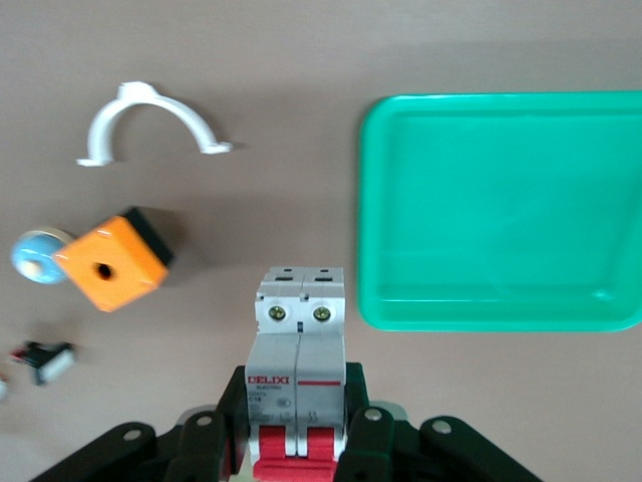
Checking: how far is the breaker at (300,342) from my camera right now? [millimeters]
151 millimeters.

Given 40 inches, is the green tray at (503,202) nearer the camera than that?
Yes.

